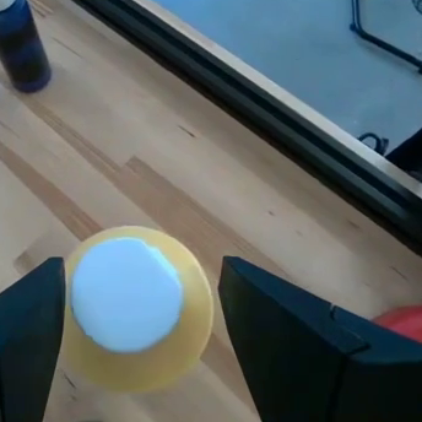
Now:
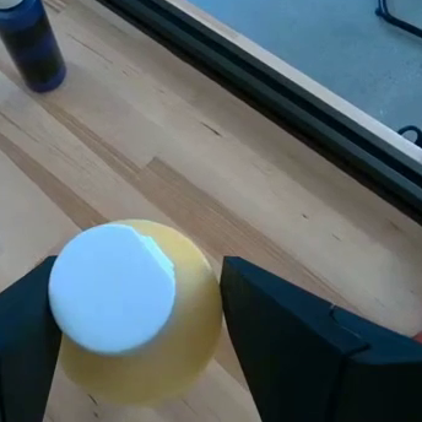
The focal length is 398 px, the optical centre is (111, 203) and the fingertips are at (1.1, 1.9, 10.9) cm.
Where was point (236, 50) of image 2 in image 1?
[211, 60]
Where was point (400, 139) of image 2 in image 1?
[359, 145]
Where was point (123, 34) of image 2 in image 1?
[107, 41]
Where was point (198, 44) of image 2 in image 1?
[178, 53]
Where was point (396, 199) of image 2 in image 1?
[355, 200]
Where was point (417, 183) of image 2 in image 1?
[374, 186]
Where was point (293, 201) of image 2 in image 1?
[261, 200]
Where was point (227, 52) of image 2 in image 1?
[204, 60]
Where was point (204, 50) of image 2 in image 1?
[183, 59]
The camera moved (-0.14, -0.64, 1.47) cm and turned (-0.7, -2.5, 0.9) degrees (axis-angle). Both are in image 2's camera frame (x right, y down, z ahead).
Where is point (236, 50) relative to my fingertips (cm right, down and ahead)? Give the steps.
Same point in image 1: (211, 60)
Lens distortion: small
Corrected for the turn = (211, 60) rotated by (0.7, 2.5, -0.9) degrees = (228, 51)
Disparity in x = 228 - 236 = -8 px, too small to triangulate
Depth ≈ 27.2 cm
Right of the camera = (x - centre x) · depth / focal length = (236 - 111) · 27.2 / 398 = 8.5 cm
Down from the camera = (y - centre y) · depth / focal length = (50 - 203) · 27.2 / 398 = -10.5 cm
From the fingertips = (right, down, depth) - fingertips = (8.5, -10.5, 27.2) - (1.1, 1.9, 10.9) = (7.4, -12.4, 16.3) cm
Between the fingers? no
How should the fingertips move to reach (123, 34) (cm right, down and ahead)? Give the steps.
Same point in image 1: (107, 41)
Lens distortion: small
Corrected for the turn = (107, 41) rotated by (0.7, 2.5, -0.9) degrees = (122, 35)
Disparity in x = 122 - 123 = -1 px, too small to triangulate
Depth ≈ 31.2 cm
Right of the camera = (x - centre x) · depth / focal length = (123 - 111) · 31.2 / 398 = 0.9 cm
Down from the camera = (y - centre y) · depth / focal length = (34 - 203) · 31.2 / 398 = -13.2 cm
From the fingertips = (right, down, depth) - fingertips = (0.9, -13.2, 31.2) - (1.1, 1.9, 10.9) = (-0.2, -15.1, 20.3) cm
Between the fingers? no
